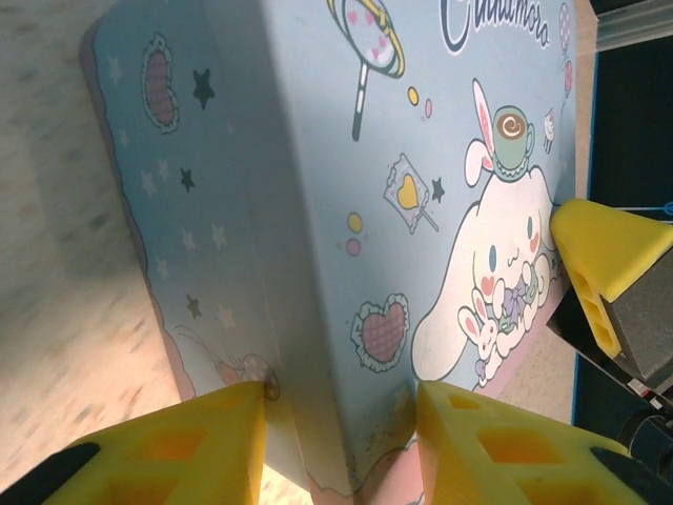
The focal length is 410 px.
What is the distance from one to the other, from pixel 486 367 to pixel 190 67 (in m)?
0.110

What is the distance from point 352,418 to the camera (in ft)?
0.241

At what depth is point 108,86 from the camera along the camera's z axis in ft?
0.311

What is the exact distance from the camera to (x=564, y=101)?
0.519 ft

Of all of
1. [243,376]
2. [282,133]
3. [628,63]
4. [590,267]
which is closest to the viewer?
[282,133]

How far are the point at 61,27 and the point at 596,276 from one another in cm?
18.0

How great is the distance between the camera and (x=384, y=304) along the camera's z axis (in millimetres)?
79

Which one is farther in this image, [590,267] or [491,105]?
[590,267]

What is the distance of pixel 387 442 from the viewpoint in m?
0.082

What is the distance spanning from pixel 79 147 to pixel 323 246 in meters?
0.079

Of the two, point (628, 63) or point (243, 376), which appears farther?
point (628, 63)

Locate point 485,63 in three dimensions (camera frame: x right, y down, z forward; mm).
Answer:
(38, -48, 104)

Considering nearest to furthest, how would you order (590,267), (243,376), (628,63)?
(243,376)
(590,267)
(628,63)

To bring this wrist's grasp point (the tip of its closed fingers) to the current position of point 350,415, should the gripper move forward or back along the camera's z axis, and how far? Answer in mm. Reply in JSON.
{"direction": "back", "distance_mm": 20}

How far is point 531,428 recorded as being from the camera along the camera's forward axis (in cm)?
6.9

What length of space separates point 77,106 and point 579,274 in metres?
0.176

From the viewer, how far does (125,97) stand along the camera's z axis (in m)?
0.090

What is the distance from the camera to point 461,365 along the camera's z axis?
10.7 cm

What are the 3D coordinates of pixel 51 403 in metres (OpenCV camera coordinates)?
(-0.072, 0.038, 0.102)

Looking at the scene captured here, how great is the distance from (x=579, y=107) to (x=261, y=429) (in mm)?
565

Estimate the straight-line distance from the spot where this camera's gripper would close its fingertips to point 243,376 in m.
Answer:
0.023

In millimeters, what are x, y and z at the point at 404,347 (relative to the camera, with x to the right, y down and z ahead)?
(14, 20, 85)

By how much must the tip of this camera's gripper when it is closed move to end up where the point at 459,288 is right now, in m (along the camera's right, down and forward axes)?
(0.030, -0.025, 0.010)

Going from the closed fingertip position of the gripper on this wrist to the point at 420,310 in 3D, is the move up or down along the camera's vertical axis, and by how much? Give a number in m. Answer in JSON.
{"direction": "up", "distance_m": 0.021}

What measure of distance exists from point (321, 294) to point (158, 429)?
37mm

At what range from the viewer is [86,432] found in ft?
0.357

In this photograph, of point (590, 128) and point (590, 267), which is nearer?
point (590, 267)
